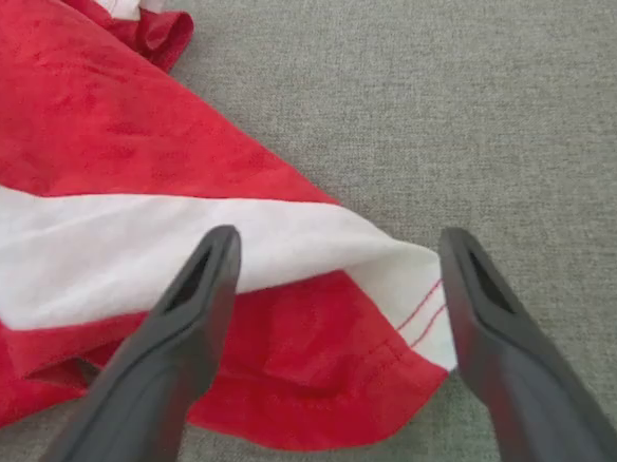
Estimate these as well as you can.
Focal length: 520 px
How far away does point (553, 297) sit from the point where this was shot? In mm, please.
145 mm
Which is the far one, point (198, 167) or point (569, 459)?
point (198, 167)
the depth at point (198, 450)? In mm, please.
144 mm
